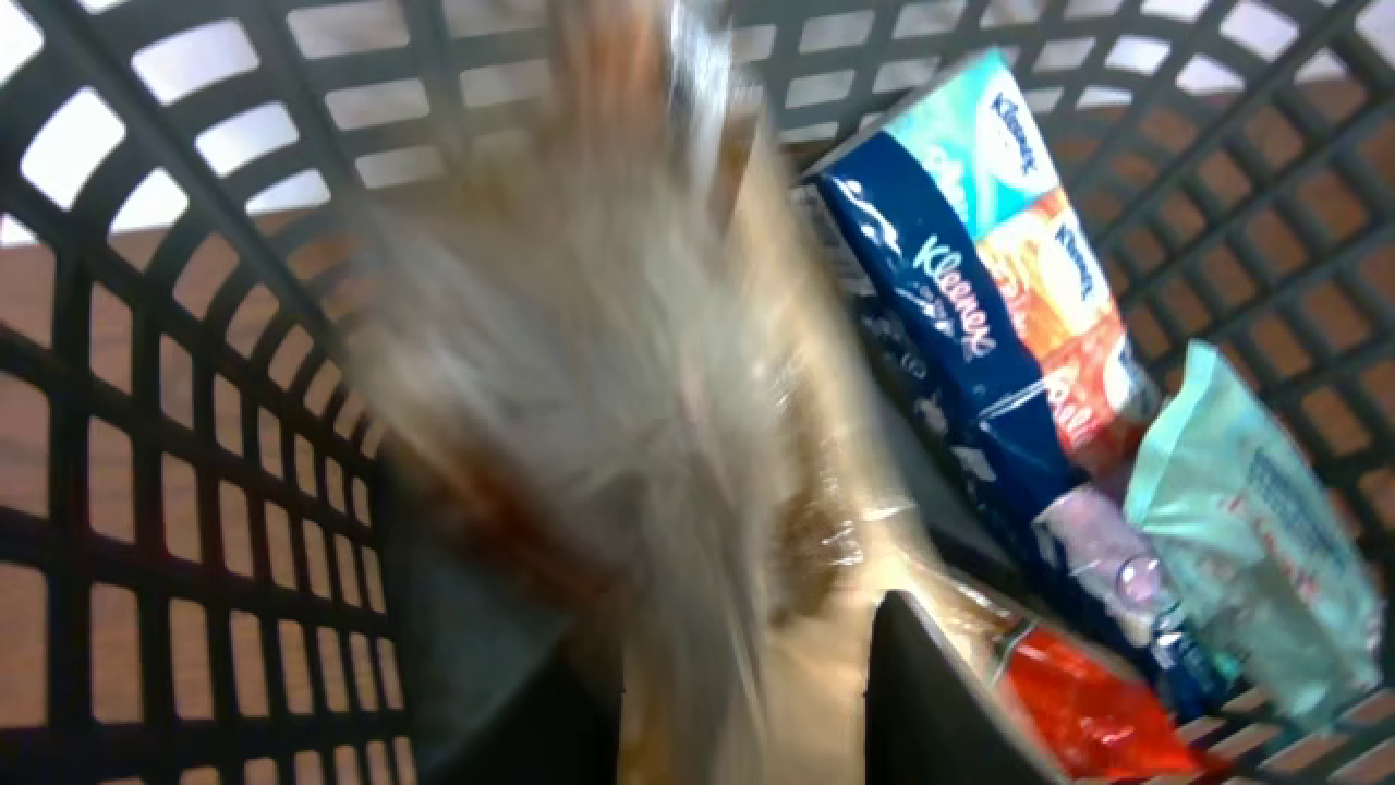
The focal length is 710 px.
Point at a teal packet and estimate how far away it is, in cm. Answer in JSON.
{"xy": [1228, 504], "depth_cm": 23.1}
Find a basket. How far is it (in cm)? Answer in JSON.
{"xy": [177, 345], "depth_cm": 18.1}
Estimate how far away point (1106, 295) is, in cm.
25.5
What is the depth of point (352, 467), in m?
0.27
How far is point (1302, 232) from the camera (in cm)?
27.3
